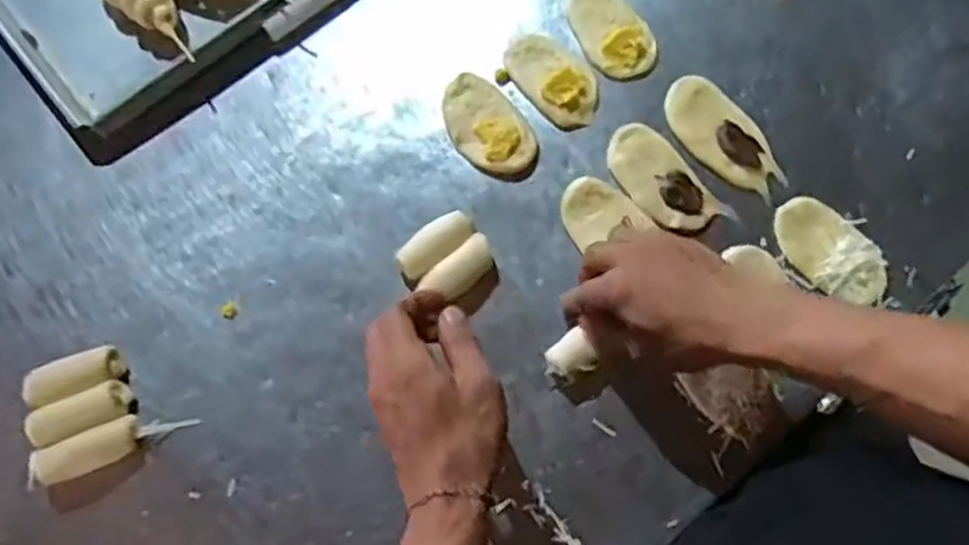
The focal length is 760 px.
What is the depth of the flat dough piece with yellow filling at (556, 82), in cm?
61.4
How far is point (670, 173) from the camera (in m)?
0.58
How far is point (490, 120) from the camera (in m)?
0.59
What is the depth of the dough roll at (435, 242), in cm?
56.2
